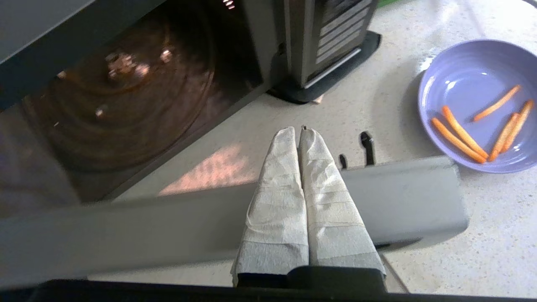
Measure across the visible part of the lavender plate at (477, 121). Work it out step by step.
Physical size ≈ 19.5 cm
Edge pixels: (477, 40), (477, 170)
Size in pixels = 170 − 40 = 130 px
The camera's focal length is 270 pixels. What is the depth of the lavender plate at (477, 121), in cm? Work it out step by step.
Distance = focal length × physical size / size in pixels = 270 × 19.5 / 130 = 40.5 cm
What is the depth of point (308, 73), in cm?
37.6
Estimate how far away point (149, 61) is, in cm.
40.7
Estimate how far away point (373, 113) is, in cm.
41.6
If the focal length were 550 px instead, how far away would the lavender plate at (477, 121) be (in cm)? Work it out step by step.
Distance = focal length × physical size / size in pixels = 550 × 19.5 / 130 = 82.5 cm
